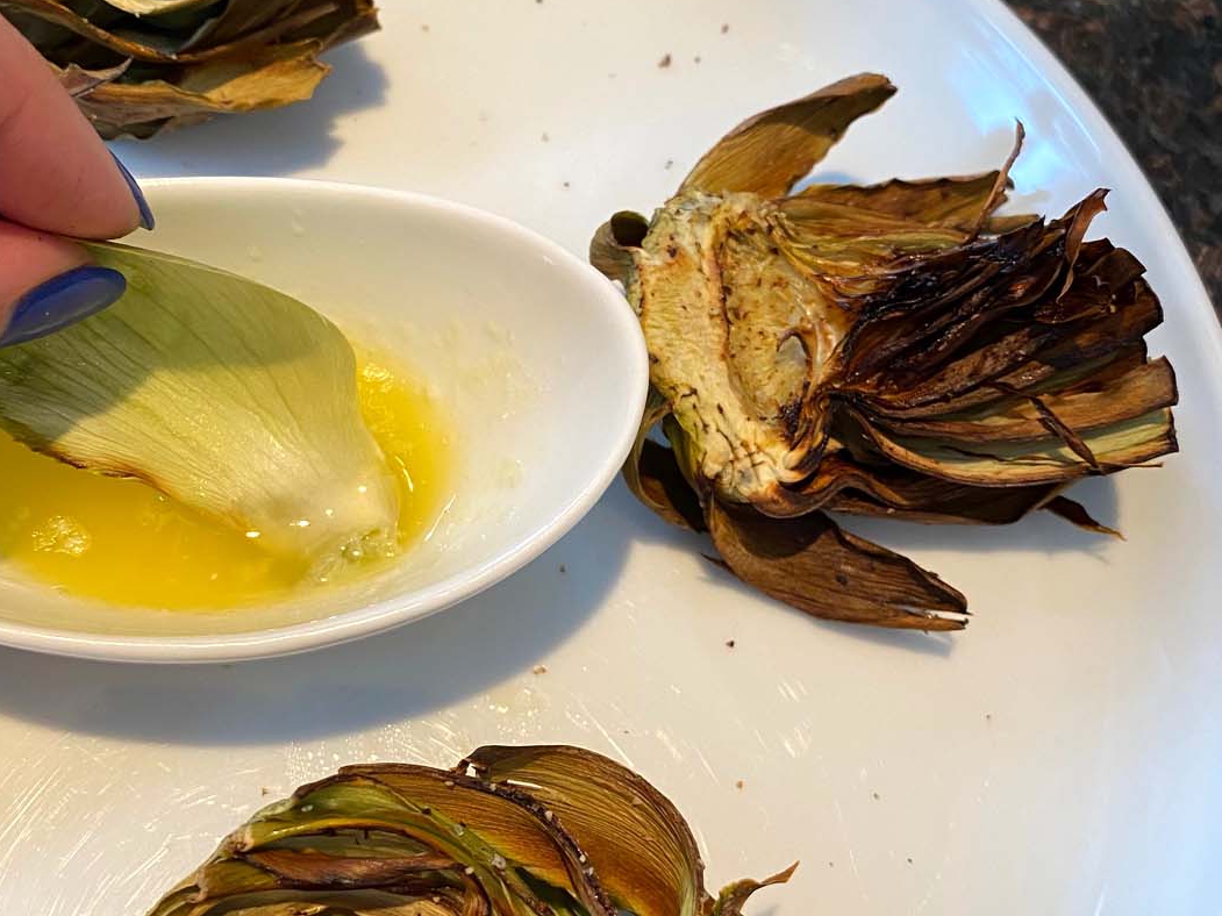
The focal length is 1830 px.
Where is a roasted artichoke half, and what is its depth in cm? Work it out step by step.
Pixel: (873, 358)
Edge pixels: (594, 258), (1169, 414)
Span in the image = √((1169 − 594)² + (414 − 258)²) = 596 px
Real span ≈ 8.5 cm
Distance = focal length × real span / span in the image = 1830 × 8.5 / 596 = 26.1 cm
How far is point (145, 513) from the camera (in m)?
0.255
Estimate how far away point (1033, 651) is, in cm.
27.0
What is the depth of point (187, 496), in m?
0.249
